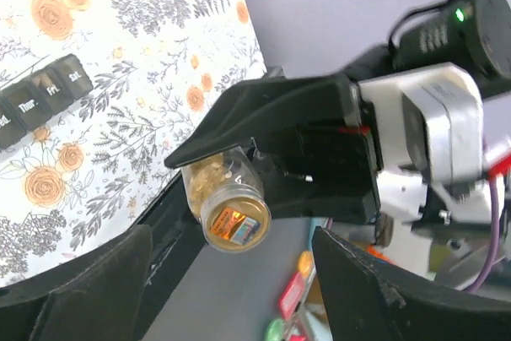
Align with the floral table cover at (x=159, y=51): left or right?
left
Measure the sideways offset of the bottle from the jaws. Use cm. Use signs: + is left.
0.6
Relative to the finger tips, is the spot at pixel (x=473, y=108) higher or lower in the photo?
Higher
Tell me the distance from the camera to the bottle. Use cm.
19.6
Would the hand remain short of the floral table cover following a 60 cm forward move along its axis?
No
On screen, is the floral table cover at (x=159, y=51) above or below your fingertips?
Above
